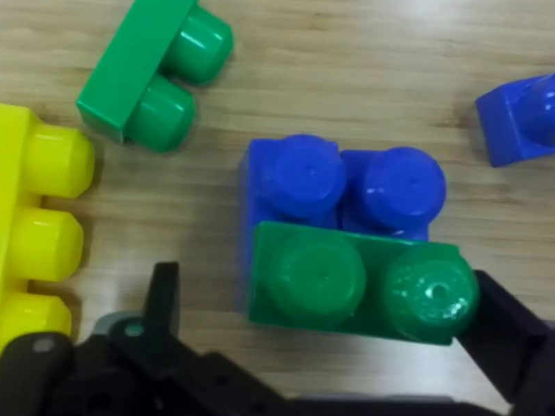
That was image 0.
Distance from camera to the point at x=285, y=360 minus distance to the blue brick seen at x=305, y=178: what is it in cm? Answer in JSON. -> {"result_cm": 5.5}
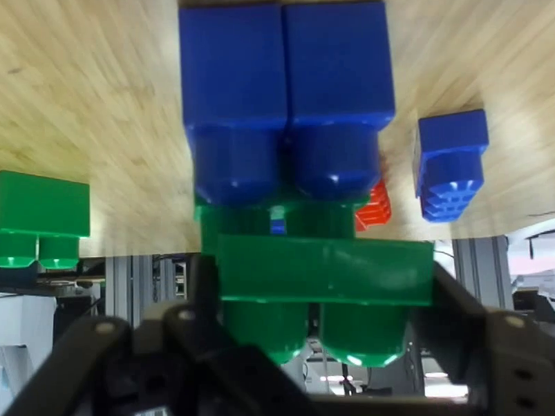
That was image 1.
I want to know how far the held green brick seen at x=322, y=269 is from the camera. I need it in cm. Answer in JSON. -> {"result_cm": 14.0}
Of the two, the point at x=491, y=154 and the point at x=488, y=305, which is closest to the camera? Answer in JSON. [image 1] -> {"result": "point at x=491, y=154"}
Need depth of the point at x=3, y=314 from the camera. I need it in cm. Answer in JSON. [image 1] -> {"result_cm": 109.1}
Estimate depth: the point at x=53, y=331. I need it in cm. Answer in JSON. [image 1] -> {"result_cm": 127.9}
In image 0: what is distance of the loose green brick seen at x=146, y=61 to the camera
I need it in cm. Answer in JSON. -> {"result_cm": 17.8}
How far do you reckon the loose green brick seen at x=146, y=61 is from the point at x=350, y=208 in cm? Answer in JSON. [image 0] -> {"result_cm": 8.8}
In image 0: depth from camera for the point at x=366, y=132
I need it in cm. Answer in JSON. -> {"result_cm": 22.3}
